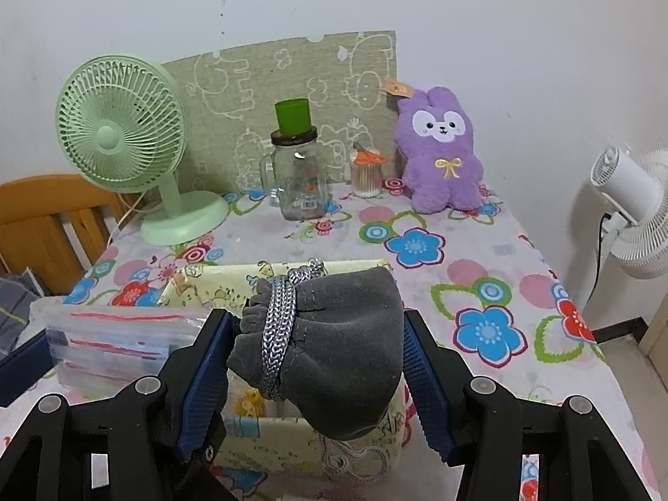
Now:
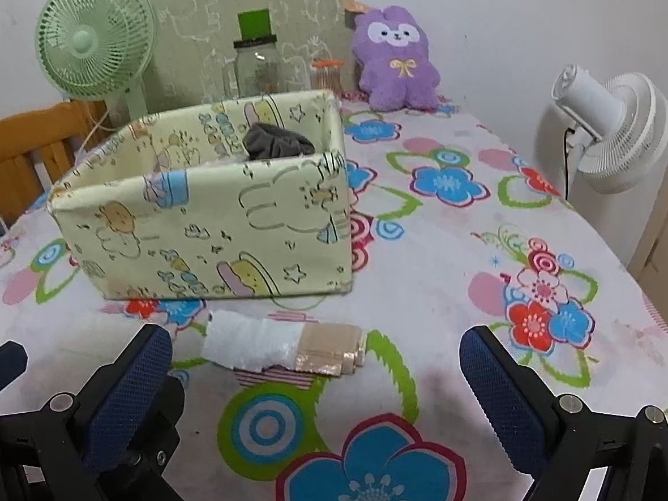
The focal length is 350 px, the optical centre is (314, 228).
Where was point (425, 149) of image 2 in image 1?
[469, 280]
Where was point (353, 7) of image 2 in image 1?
[396, 89]
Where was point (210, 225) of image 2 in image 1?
[279, 449]
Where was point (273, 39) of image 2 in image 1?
[313, 135]
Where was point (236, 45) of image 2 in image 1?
[274, 140]
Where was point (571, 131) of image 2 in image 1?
[607, 216]
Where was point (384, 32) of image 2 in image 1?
[430, 124]
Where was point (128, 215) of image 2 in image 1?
hidden
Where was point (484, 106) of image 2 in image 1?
[523, 186]
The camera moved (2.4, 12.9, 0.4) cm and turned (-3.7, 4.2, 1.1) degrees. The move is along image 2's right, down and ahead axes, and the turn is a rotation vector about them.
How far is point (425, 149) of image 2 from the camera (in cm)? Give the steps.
Same point in image 1: (469, 280)
Lens distortion: too large to triangulate
Depth by eye ≈ 40.4 cm
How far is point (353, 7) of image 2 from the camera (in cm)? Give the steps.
Same point in image 1: (396, 89)
Lens distortion: too large to triangulate
Depth by eye ≈ 55.0 cm
